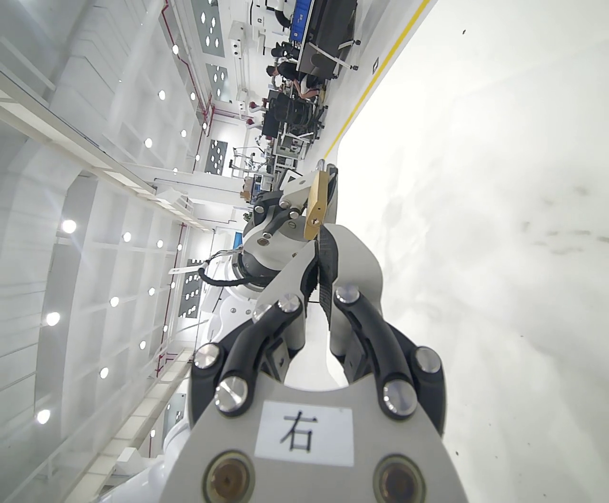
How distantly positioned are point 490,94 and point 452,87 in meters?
0.059

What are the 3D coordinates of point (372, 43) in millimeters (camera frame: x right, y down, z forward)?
(685, -2118, 2397)

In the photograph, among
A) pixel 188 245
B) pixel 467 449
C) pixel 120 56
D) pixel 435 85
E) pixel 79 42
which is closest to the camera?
pixel 467 449

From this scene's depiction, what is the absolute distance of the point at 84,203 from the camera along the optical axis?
3.038 m

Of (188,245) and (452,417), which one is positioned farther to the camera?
(188,245)

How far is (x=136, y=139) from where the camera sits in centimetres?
386.8

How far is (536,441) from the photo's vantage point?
0.436 feet

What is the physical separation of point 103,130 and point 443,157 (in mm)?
4445

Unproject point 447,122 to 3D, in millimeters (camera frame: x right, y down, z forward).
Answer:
(154, -129, 248)

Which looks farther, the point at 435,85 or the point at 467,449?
the point at 435,85

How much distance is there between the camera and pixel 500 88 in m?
0.189

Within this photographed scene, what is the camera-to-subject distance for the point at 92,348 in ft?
11.060

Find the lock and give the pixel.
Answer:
(318,204)

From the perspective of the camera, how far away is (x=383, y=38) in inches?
84.14

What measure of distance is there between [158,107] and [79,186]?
2334 millimetres

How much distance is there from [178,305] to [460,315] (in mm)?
6861

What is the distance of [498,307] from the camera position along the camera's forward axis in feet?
0.577

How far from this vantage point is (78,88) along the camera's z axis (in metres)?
2.535
